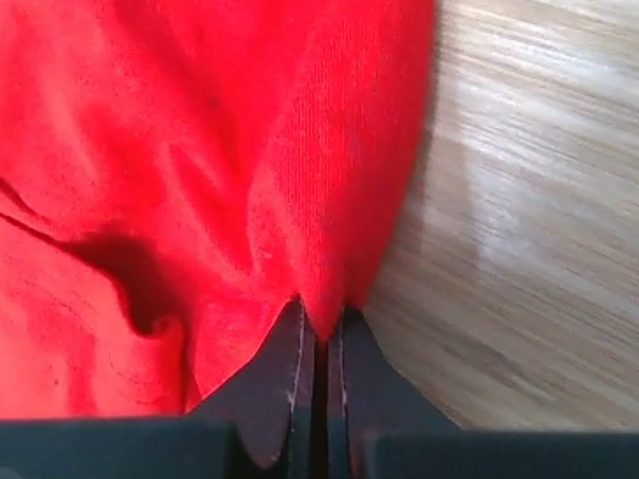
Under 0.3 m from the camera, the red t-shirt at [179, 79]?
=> yes
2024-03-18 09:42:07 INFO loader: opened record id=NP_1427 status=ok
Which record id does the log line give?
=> NP_1427
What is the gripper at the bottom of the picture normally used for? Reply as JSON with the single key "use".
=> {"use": "grasping and holding objects"}
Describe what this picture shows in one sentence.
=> A dark two-fingered gripper is pinching a piece of soft red fabric that lies on a pale, wood-grained surface.
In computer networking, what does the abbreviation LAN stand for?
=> Local area network
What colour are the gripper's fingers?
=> Dark grey or black
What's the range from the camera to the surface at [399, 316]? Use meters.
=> 0.140 m
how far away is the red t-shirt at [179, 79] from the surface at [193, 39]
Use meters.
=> 0.009 m
